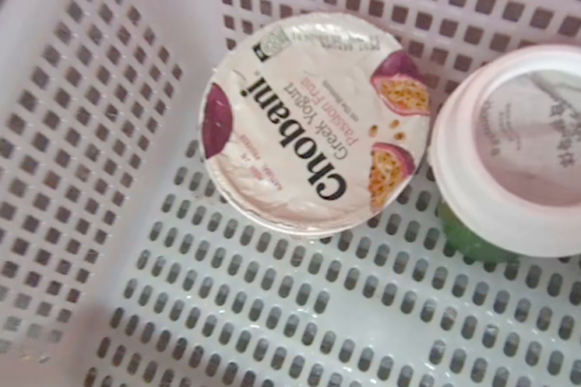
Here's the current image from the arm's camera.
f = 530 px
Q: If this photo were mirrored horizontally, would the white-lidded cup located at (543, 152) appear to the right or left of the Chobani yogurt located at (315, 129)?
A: left
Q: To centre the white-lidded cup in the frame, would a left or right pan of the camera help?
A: right
